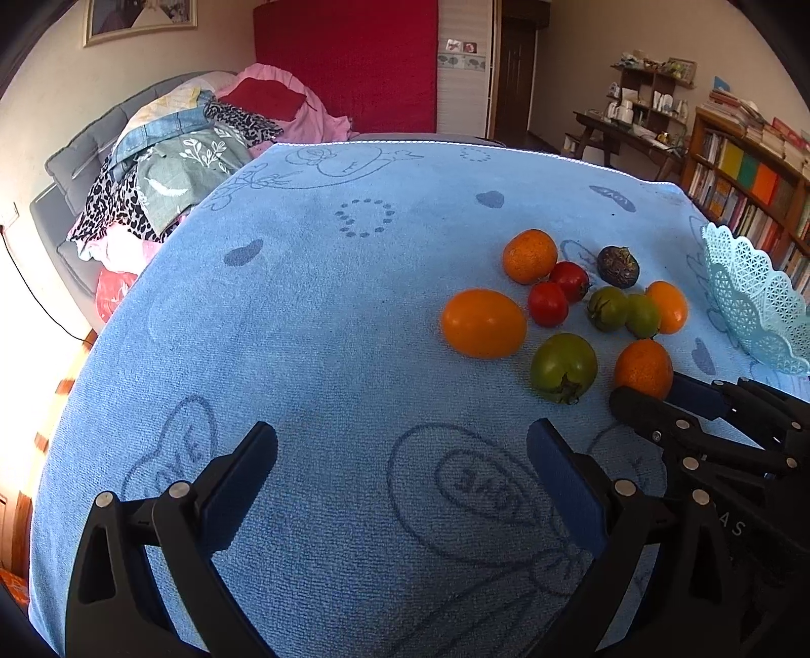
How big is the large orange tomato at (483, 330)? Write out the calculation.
True size ≈ 3.4 cm
Edges: (483, 289), (483, 358)
Size in the image = 358 − 289 = 69 px
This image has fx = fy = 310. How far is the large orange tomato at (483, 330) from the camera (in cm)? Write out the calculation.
Depth = focal length × true size / size in the image = 310 × 3.4 / 69 = 15.3 cm
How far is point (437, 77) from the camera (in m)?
2.16
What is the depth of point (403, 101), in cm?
228.8
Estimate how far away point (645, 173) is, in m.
1.61
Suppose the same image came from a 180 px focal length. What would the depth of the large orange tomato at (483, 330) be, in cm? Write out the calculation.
Depth = focal length × true size / size in the image = 180 × 3.4 / 69 = 8.9 cm
